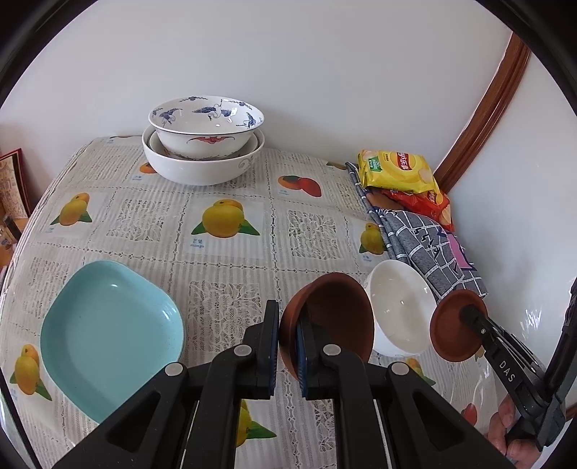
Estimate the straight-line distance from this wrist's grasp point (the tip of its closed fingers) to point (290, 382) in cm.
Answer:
11.9

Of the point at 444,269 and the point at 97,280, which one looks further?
the point at 444,269

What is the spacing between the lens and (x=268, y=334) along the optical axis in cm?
8.5

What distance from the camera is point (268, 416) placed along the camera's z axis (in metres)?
0.171

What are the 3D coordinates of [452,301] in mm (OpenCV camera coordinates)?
(167, 50, 170)

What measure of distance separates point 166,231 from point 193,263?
5.8cm

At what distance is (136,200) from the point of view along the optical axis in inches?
10.36

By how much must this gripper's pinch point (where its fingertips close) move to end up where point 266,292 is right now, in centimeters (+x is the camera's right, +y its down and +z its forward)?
(-2.0, 1.2, 11.9)

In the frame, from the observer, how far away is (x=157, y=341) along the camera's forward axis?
0.564 ft

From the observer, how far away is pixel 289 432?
16.5 cm

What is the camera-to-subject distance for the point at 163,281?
0.218 metres

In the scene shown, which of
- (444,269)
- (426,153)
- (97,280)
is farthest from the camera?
(426,153)

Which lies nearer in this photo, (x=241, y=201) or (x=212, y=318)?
(x=212, y=318)

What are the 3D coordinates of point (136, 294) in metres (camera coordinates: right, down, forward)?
(-0.148, 0.043, 0.183)

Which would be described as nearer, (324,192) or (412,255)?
(412,255)

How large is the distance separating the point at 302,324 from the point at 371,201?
1.286 ft

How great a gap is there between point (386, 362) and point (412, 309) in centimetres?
7.9

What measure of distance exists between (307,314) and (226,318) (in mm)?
142

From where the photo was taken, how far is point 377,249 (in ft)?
1.166

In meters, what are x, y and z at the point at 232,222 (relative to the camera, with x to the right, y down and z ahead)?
(-0.070, -0.039, 0.288)

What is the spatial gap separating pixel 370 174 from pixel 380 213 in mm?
92

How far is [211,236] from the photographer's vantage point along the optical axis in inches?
10.59

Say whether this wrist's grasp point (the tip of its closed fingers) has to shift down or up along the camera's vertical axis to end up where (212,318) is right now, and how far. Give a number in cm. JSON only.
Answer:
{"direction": "down", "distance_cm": 3.4}

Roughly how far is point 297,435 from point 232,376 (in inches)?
7.04

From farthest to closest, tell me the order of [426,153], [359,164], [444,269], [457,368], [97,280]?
[426,153] → [359,164] → [444,269] → [457,368] → [97,280]

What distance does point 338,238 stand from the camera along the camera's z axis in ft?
1.109

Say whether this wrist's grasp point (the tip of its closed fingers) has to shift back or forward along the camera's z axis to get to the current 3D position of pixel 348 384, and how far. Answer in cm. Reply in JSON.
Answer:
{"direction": "back", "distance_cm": 7.3}
